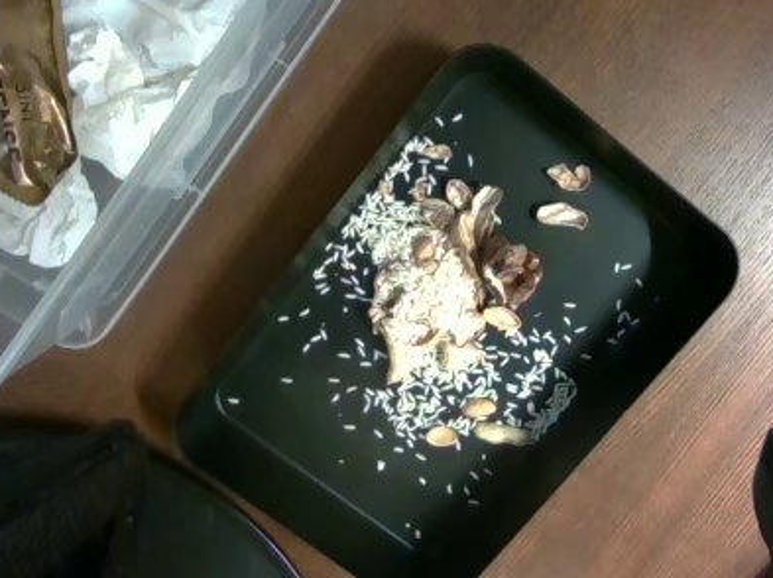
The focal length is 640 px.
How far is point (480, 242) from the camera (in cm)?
35.5
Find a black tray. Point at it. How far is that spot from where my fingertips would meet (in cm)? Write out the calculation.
Where the fingertips would meet: pixel (445, 457), depth ≈ 9.5 cm
Black tray: pixel (266, 439), depth ≈ 37.8 cm
Forward = object depth − fingertip depth = 37.8 − 9.5 = 28.3 cm
Right of the fingertips ≈ -10.7 cm
Down from the fingertips ≈ 9.4 cm
Total distance = √(forward² + right² + down²) = √(28.3² + (-10.7)² + 9.4²) = 31.7 cm
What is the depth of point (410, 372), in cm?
37.0
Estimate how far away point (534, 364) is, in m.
0.371
